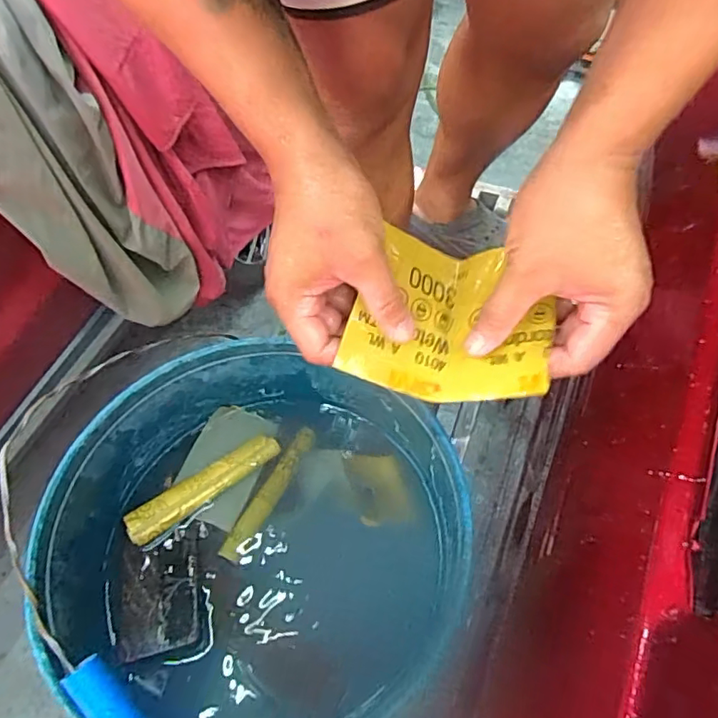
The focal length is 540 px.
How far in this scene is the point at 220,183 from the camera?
1.294m

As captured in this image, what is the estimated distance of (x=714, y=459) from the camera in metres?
0.333

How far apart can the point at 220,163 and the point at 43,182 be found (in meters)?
0.455

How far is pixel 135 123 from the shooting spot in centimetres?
98.9

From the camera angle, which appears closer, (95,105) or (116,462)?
(116,462)

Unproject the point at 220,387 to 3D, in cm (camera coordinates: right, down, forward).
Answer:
(-12.7, 2.6, 49.5)

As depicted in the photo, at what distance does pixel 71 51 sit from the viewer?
2.812 feet

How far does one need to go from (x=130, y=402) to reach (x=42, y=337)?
0.770m

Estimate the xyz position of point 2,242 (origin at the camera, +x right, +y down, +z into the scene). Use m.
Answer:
(-0.650, -0.213, 0.987)

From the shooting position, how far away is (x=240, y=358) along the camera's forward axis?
471 mm

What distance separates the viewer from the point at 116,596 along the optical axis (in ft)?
1.478

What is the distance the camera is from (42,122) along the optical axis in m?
0.860

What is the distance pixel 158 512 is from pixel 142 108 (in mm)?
812

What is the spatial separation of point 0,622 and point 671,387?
64.07 inches

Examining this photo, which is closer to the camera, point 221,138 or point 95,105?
point 95,105

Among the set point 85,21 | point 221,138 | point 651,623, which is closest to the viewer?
point 651,623

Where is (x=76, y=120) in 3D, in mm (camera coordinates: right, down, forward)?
(-475, -401, 909)

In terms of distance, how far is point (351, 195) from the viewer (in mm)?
317

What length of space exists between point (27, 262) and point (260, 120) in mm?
916

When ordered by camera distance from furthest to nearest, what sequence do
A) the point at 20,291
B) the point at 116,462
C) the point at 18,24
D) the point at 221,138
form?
the point at 221,138
the point at 20,291
the point at 18,24
the point at 116,462

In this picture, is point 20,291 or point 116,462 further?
point 20,291

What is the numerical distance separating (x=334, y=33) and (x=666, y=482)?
0.373 m

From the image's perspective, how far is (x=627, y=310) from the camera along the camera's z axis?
0.296 metres
